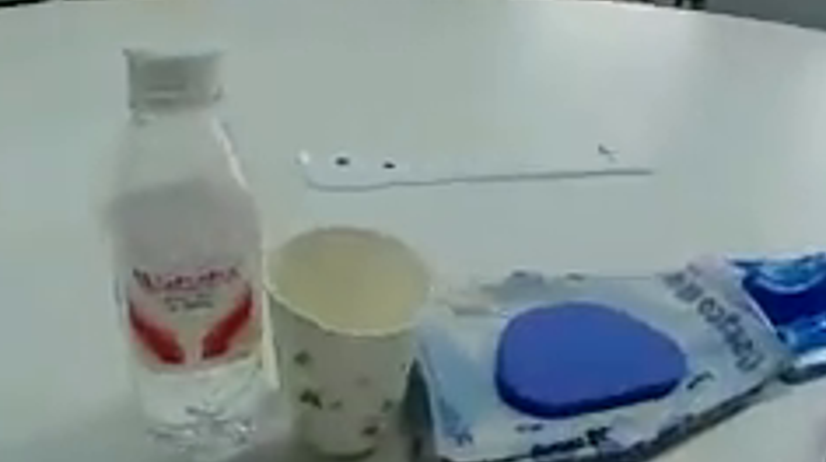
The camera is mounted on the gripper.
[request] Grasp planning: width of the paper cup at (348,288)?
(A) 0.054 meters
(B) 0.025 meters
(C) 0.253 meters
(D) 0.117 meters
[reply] A
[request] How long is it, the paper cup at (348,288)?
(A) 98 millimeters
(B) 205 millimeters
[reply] A
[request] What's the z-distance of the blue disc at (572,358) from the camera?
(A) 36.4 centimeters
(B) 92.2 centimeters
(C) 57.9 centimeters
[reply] A
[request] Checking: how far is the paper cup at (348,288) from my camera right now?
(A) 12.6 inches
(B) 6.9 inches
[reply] A
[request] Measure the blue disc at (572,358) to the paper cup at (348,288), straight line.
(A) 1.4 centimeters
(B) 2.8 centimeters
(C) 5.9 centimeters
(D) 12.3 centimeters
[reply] D
